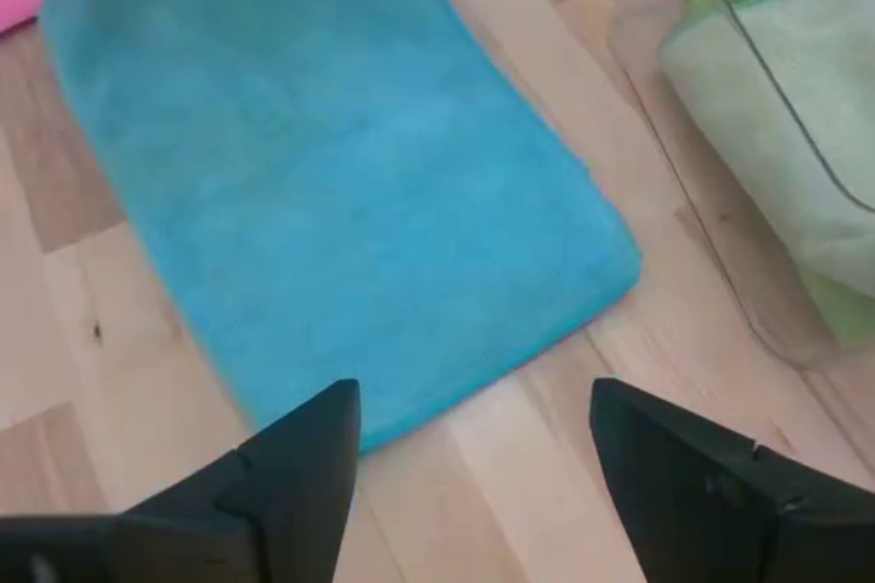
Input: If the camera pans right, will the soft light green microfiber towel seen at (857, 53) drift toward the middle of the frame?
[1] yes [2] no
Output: 1
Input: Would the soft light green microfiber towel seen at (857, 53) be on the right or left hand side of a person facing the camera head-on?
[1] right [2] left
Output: 2
